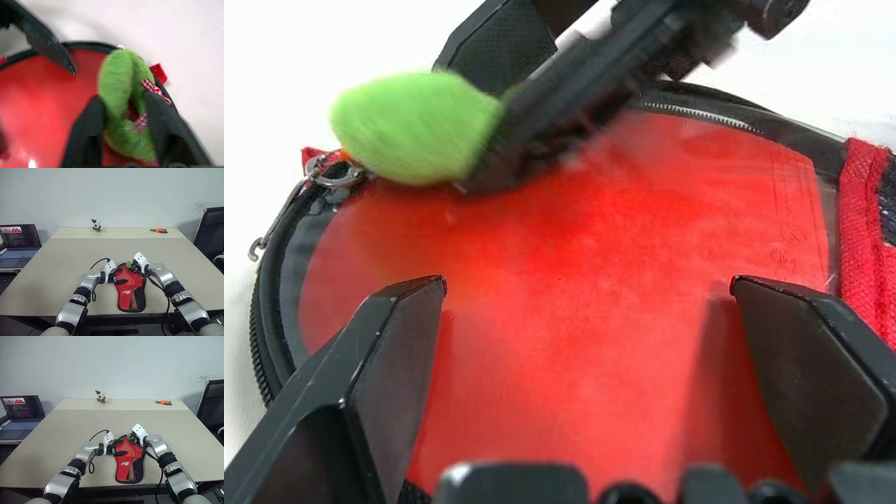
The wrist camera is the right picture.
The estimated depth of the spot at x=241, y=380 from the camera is 0.108 m.
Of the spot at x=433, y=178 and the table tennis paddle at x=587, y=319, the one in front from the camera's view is the table tennis paddle at x=587, y=319.
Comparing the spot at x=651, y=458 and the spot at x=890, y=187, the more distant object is the spot at x=890, y=187.
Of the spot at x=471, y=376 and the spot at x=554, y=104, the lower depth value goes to the spot at x=471, y=376.
